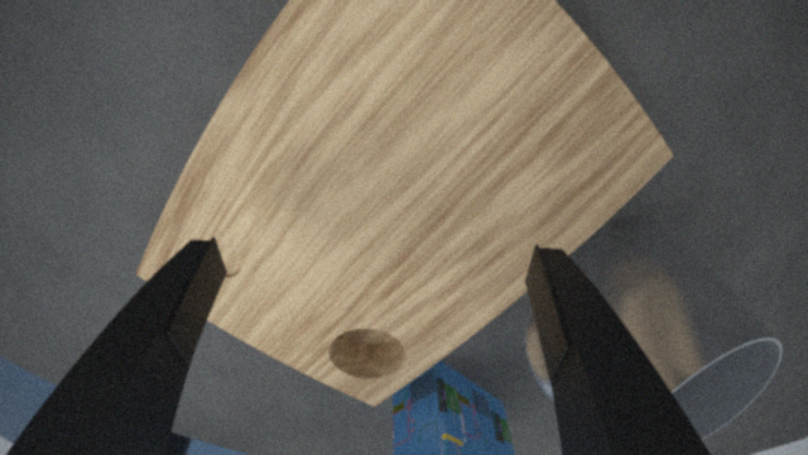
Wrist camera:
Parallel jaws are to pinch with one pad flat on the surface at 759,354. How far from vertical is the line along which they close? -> approx. 89 degrees
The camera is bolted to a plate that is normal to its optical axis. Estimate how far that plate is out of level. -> approx. 31 degrees
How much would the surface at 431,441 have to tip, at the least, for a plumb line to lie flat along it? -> approx. 0 degrees
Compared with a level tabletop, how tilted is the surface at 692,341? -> approx. 89 degrees
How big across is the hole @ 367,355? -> approx. 39 millimetres
